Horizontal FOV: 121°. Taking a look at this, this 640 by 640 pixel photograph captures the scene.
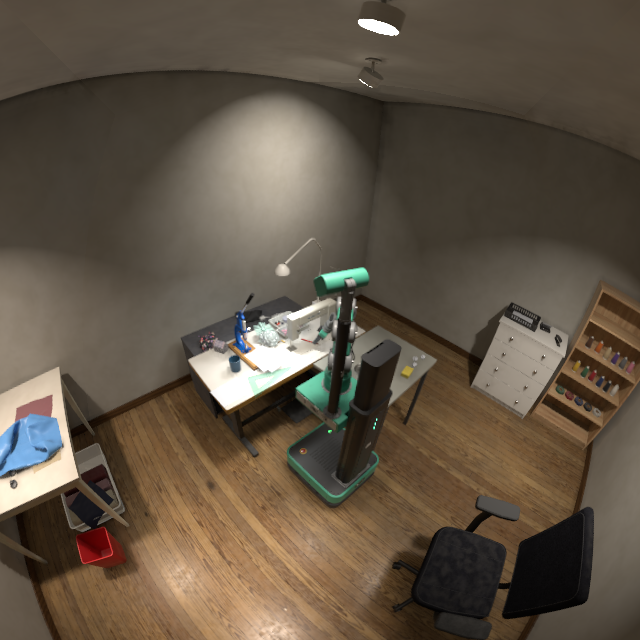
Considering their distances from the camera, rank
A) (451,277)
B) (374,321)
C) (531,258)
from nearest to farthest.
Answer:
(531,258)
(451,277)
(374,321)

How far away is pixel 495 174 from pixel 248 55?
2321 mm

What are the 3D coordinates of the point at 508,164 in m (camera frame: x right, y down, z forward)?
(1.736, -1.432, 2.156)

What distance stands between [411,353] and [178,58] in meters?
2.485

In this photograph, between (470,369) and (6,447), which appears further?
(470,369)

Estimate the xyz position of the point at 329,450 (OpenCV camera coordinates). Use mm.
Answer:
(65, 899, 1955)

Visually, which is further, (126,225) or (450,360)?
(450,360)

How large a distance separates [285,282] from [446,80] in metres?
2.357

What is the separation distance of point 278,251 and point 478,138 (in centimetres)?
226.6

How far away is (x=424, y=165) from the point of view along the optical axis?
9.177 feet

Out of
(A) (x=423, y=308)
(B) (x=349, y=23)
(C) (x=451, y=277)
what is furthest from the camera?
(A) (x=423, y=308)

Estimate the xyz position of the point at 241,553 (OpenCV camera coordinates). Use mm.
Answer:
(-499, 1484, 1480)

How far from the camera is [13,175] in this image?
0.979m

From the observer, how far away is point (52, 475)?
1001 millimetres

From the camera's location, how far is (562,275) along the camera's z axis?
214.5 cm

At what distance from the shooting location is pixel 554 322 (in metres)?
2.337

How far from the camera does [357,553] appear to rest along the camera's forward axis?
153.4 centimetres

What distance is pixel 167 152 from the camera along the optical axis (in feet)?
5.507

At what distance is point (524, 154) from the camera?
2000 millimetres

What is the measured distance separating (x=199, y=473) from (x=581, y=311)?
3.563 metres

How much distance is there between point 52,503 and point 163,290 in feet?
6.654

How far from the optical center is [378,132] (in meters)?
2.964
